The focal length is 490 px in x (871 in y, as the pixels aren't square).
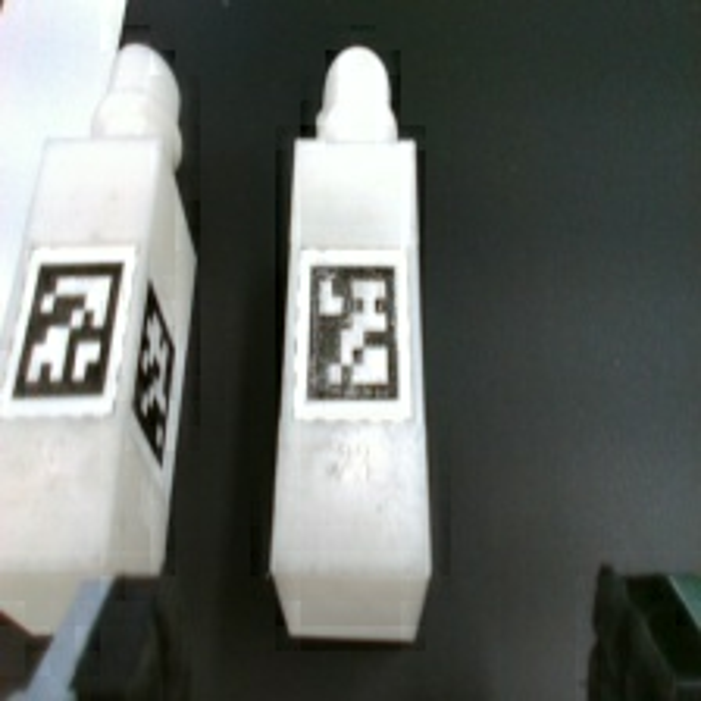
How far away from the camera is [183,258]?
13.5 cm

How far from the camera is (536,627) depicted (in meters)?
0.117

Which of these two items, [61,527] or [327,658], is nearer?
[61,527]

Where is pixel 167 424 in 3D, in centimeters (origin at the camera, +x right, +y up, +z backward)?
(-4.7, -1.1, -12.4)

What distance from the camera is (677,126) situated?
162mm

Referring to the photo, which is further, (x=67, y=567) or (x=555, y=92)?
(x=555, y=92)

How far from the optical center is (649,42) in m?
0.174

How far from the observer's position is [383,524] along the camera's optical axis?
92 mm

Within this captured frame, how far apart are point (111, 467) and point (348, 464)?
0.151 feet

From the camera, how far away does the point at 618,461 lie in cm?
12.9

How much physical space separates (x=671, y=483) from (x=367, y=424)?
85 mm

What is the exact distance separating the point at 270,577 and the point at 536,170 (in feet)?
0.351

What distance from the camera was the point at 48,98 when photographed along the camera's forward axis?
0.542 ft

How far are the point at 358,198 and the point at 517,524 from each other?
0.061m

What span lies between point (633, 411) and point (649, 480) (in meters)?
0.011

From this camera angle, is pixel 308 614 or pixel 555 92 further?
pixel 555 92

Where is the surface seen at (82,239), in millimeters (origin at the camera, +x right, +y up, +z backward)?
(-62, 13, -112)

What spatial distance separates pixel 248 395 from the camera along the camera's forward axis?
134 millimetres

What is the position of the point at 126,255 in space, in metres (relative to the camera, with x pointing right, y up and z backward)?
(-0.052, 0.011, -0.112)

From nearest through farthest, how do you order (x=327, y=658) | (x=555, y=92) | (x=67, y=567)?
(x=67, y=567) < (x=327, y=658) < (x=555, y=92)

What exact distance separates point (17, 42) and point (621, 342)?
8.07 inches

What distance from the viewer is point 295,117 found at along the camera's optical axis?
0.537ft

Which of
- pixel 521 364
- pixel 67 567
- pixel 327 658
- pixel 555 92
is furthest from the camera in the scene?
pixel 555 92
